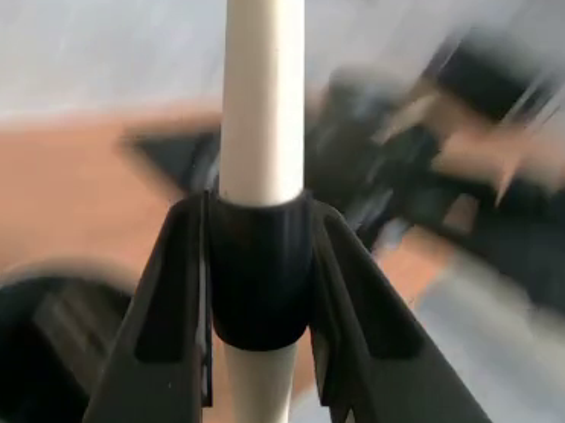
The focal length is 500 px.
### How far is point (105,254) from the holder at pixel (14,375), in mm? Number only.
337

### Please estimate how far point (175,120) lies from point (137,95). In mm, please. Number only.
79

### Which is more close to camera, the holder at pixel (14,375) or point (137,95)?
holder at pixel (14,375)

